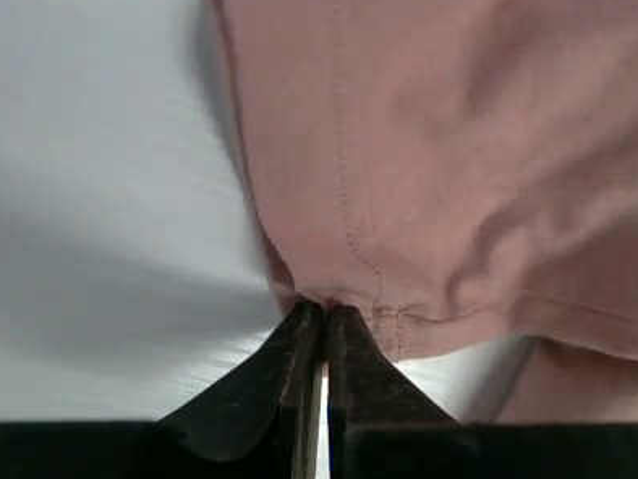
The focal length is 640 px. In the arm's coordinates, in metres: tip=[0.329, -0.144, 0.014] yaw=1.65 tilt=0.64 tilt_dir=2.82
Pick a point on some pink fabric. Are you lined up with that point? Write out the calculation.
Pink fabric: pixel (549, 84)
Where the gripper would land if it went straight down: (321, 307)
Offset right in the picture: about 0.057 m
Offset up in the picture: about 0.052 m
Picture right, in the arm's axes = (cos(yaw), sin(yaw)) = (cos(1.65), sin(1.65)) = (-0.079, 0.997)
Picture up, in the arm's axes = (-sin(yaw), cos(yaw)) = (-0.997, -0.079)
Move = offset right * picture right + offset up * picture up = 0.057 * (-0.079, 0.997) + 0.052 * (-0.997, -0.079) = (-0.056, 0.053) m
Target = tip + move = (0.329, -0.144) + (-0.056, 0.053) = (0.273, -0.091) m
Distance to move = sqrt((-0.056)^2 + 0.053^2) = 0.077 m
Lined up (within 0.02 m)? 0.077 >= 0.02, so no
